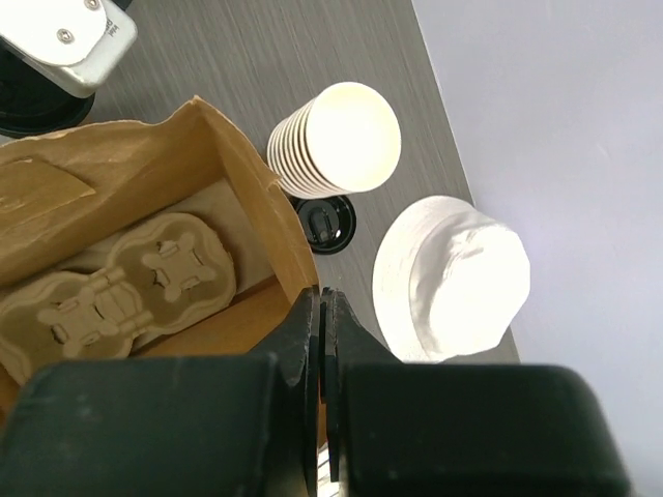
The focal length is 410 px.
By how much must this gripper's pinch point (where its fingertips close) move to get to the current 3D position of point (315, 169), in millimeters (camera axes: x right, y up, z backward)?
(-11, 81, -177)

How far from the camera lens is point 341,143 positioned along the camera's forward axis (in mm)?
325

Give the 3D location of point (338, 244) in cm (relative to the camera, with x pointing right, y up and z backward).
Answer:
(0.6, 0.4, -52.2)

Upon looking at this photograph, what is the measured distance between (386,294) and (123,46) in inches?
17.50

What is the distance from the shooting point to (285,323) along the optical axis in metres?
0.105

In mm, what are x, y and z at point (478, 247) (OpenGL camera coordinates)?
(178, 0, -498)

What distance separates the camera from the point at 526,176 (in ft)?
1.815

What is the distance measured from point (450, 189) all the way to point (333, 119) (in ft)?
1.176

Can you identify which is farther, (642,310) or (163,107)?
(642,310)

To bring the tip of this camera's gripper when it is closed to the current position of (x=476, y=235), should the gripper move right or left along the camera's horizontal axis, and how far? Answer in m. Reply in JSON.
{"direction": "right", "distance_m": 0.181}

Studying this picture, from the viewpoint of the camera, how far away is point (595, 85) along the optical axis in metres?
0.438

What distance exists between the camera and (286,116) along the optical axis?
513mm

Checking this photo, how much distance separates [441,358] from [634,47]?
40.9 cm

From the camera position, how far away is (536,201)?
557 mm

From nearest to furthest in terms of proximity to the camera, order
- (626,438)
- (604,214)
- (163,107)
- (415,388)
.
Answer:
(415,388), (163,107), (604,214), (626,438)

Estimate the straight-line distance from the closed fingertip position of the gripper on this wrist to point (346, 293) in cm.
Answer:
40.4

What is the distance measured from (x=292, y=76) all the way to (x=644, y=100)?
0.390m

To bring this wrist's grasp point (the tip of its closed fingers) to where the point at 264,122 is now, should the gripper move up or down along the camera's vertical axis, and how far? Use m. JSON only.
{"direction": "up", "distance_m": 0.173}

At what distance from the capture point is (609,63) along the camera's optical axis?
419 mm

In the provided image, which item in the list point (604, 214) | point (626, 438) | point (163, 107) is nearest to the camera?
point (163, 107)

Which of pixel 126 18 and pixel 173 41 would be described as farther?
pixel 173 41

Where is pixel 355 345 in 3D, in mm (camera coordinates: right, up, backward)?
(5, -22, -90)

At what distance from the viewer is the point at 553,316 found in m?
0.609

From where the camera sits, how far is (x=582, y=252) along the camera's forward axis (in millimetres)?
527

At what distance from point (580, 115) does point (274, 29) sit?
0.382 m

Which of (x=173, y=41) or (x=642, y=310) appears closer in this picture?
(x=173, y=41)

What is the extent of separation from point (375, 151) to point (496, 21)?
1.025 feet
